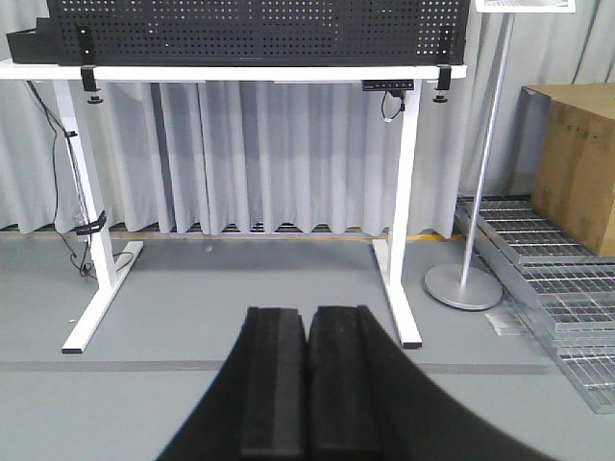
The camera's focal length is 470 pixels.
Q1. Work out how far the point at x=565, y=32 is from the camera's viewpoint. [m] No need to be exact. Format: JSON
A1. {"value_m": 1.95}

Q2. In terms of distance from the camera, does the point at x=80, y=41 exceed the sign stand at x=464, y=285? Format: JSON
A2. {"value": false}

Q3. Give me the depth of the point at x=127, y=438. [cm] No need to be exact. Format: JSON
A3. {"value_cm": 120}

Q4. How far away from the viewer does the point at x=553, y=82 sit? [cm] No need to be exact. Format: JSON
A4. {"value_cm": 204}

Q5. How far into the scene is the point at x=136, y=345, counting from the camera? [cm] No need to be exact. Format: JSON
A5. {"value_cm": 151}

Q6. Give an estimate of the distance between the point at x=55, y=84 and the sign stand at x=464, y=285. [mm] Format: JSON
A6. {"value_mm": 1515}

